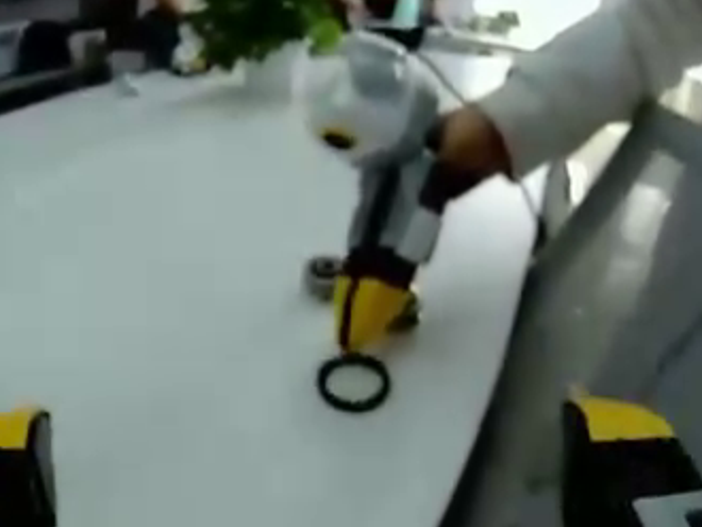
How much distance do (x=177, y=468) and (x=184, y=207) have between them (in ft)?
1.088

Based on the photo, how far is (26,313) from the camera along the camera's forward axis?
30.3 cm

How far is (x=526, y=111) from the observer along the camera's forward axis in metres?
0.302

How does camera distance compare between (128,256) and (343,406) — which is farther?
(128,256)

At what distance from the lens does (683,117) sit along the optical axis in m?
0.264

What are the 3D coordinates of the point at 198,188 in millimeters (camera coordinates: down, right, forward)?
(-91, -186, 528)

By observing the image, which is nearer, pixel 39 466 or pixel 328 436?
pixel 39 466

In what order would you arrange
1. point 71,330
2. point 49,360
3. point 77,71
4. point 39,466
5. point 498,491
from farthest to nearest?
point 77,71
point 71,330
point 49,360
point 498,491
point 39,466

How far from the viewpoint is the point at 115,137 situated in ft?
2.255

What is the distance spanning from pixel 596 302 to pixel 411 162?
172mm

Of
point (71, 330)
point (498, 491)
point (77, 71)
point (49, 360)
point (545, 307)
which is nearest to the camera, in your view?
point (498, 491)

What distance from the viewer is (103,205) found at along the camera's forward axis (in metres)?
0.474

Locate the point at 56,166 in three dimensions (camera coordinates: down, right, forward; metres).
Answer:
(-0.136, -0.445, 0.569)

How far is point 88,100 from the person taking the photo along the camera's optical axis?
3.059 feet

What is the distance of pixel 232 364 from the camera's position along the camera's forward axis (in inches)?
11.54

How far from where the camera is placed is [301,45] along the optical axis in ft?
2.984

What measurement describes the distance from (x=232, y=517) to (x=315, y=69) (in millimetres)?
1346

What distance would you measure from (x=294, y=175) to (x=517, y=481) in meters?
0.453

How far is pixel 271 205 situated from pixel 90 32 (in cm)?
228.1

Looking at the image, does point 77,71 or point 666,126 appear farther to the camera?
point 77,71

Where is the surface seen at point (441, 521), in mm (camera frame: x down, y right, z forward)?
(139, 51, 211)

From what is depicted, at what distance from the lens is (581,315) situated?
12.08 inches

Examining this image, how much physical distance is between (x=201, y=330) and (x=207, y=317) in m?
0.015
